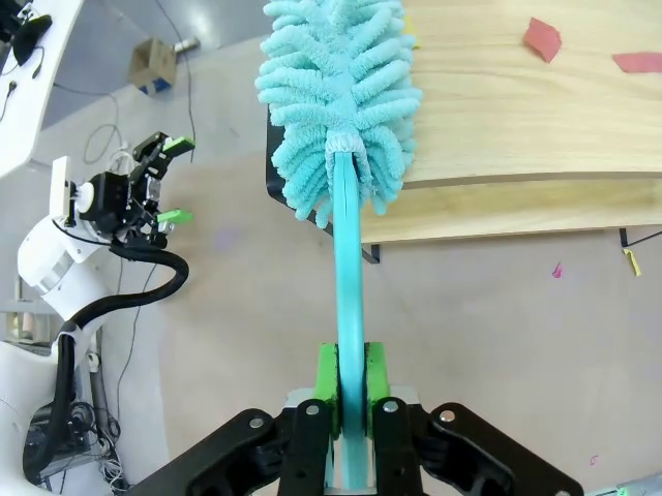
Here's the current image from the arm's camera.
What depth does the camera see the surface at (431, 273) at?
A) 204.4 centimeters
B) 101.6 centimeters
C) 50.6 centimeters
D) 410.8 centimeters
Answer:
C) 50.6 centimeters
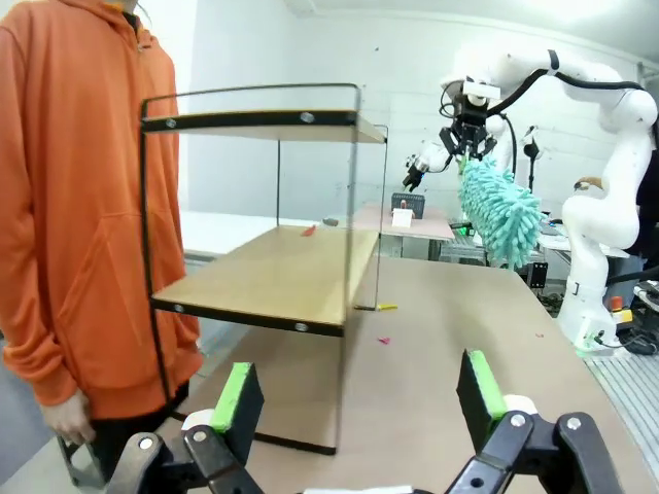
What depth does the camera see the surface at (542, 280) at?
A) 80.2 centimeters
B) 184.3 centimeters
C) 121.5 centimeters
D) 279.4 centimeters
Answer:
B) 184.3 centimeters
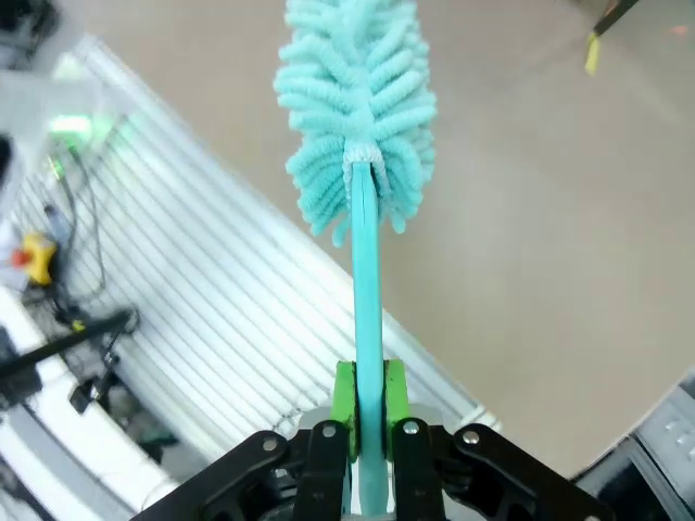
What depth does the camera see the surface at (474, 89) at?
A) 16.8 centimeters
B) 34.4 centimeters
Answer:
B) 34.4 centimeters
